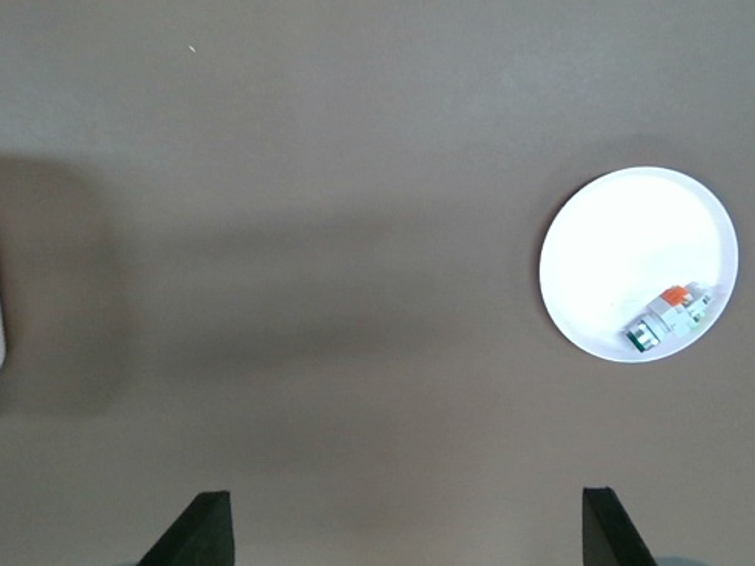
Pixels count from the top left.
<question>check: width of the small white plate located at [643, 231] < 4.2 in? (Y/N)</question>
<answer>N</answer>
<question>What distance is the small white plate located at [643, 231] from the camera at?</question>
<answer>Estimated at 0.553 m.</answer>
